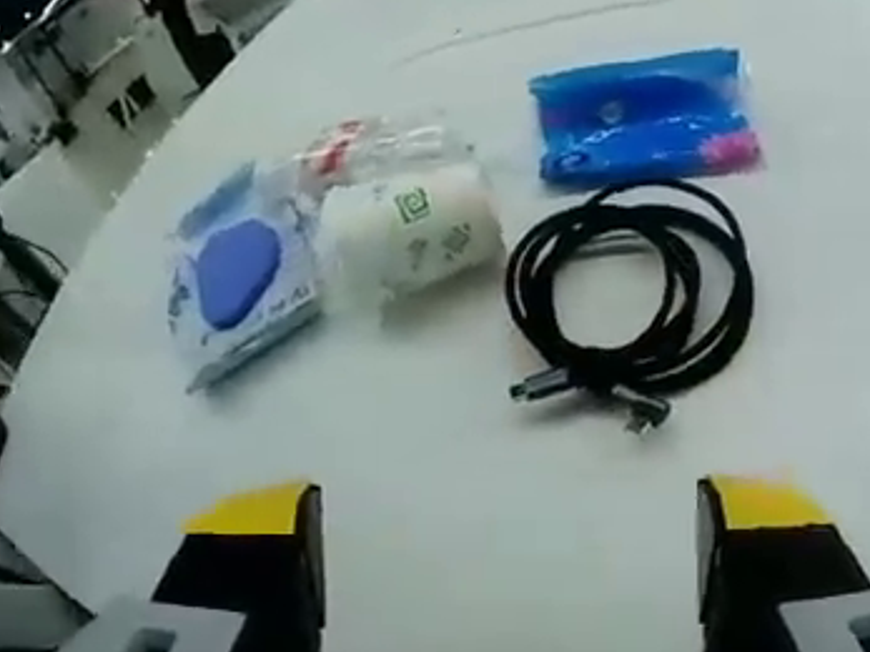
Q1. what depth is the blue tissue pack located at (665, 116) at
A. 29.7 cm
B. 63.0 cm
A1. A.

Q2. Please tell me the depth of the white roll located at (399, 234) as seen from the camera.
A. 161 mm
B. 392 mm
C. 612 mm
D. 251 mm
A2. D.

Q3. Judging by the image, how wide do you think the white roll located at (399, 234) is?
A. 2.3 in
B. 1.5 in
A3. A.

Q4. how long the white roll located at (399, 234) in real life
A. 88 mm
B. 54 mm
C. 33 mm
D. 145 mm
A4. A.

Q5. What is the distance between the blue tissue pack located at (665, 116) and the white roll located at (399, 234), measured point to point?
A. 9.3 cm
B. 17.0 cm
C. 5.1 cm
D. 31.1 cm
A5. B.

